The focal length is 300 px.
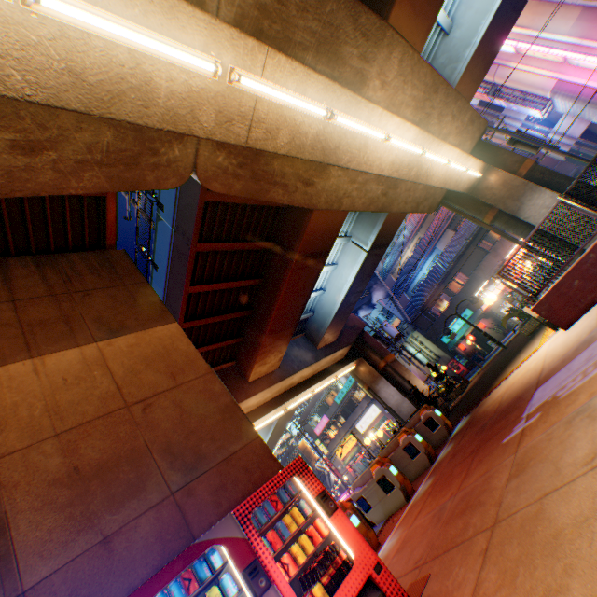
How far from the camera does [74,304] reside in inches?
231

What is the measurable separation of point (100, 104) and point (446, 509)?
311 inches

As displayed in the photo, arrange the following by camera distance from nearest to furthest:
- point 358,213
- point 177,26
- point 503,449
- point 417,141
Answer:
point 177,26 < point 503,449 < point 417,141 < point 358,213

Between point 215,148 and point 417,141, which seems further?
point 417,141

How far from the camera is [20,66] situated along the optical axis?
312 cm

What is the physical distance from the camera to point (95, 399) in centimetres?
457

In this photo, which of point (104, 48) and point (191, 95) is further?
point (191, 95)

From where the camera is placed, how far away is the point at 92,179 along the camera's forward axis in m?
5.01

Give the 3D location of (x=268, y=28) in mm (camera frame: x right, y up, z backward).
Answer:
(-578, 5149, -5691)

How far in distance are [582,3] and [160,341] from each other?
33396 millimetres

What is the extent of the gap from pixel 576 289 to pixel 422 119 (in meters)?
6.71

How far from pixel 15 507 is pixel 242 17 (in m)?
8.03

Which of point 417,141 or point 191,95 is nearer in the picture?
point 191,95

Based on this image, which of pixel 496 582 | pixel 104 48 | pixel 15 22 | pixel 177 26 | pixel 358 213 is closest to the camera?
pixel 496 582

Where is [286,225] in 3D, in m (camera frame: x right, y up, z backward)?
(-0.44, 2.77, -11.30)

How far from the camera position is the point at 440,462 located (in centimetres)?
826

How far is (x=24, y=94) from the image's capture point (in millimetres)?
3252

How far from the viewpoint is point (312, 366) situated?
58.9ft

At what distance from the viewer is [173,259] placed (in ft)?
35.1

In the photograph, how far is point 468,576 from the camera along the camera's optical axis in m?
3.05

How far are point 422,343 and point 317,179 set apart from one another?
31115mm

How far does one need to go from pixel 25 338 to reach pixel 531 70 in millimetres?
33351

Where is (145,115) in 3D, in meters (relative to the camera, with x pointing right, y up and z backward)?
(-2.10, 2.51, -4.09)
